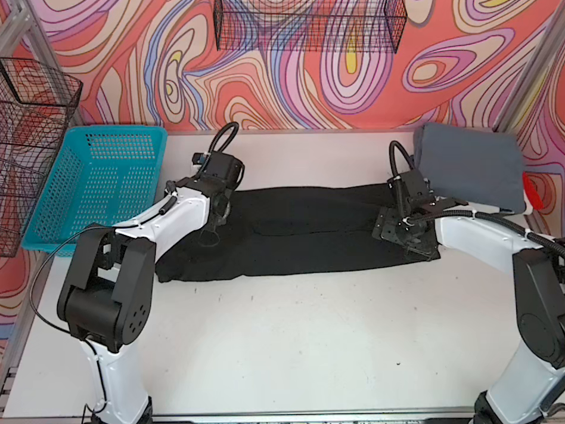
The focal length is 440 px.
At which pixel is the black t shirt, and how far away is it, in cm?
(275, 228), 102.2 cm
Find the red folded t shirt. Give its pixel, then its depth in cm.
(536, 198), 105.5 cm
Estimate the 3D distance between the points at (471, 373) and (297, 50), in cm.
80.8
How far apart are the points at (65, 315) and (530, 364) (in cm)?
57.8
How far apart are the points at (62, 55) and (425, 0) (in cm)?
88.2
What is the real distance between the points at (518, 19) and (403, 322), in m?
0.75
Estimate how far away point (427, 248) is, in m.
0.88
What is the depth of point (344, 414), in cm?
79.4
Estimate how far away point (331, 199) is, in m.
1.11
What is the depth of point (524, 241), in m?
0.55
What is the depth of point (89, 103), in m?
1.21
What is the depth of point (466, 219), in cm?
64.8
